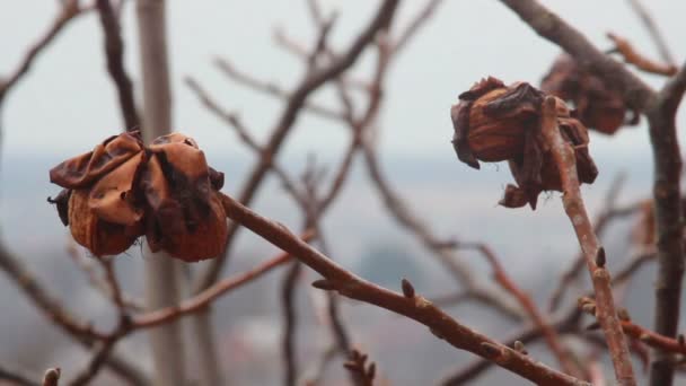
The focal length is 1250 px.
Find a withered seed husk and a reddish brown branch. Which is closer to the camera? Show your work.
Withered seed husk: at (143, 196), depth ≈ 45.2 cm
Reddish brown branch: at (211, 292), depth ≈ 69.2 cm
Compare the depths: 45.2 < 69.2
Closer to the camera: withered seed husk
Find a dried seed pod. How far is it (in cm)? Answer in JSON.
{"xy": [516, 137], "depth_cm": 51.3}
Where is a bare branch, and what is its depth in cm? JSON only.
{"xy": [530, 310], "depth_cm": 77.0}
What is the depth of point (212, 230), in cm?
45.3
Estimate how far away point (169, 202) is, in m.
0.444
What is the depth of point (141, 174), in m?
0.453
